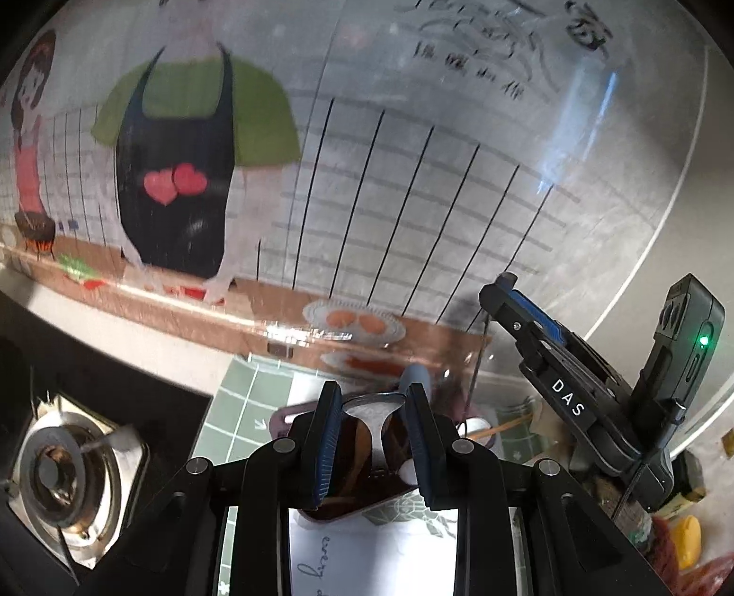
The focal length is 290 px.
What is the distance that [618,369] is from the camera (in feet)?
0.824

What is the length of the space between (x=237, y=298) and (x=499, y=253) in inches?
11.25

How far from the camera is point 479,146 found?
204 millimetres

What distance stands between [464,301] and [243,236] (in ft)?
0.780

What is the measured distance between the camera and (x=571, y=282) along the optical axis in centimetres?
27.4

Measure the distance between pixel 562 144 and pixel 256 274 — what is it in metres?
0.325

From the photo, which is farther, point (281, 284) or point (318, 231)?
point (281, 284)

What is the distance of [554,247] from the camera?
251 mm

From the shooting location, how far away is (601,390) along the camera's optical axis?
0.321 ft

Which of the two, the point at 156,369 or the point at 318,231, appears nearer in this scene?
the point at 318,231

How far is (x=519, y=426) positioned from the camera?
365 millimetres

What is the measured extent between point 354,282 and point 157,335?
288 mm

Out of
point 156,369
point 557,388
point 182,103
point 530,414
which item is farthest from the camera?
point 530,414

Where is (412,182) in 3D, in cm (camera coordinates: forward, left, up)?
(22.9, -3.8, 9.7)

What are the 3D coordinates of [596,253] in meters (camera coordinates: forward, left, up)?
(0.248, -0.255, 0.054)

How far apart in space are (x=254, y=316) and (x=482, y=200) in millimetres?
273

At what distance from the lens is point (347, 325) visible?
0.327 meters

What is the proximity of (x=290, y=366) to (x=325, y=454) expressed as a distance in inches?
11.51

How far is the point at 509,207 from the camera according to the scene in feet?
0.764

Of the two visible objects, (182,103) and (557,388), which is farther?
(182,103)

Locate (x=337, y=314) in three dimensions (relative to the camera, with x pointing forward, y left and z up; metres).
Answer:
(0.318, 0.032, -0.018)

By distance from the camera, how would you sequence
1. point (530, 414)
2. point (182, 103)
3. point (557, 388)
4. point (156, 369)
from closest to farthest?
1. point (557, 388)
2. point (182, 103)
3. point (156, 369)
4. point (530, 414)

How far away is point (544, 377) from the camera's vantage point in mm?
113
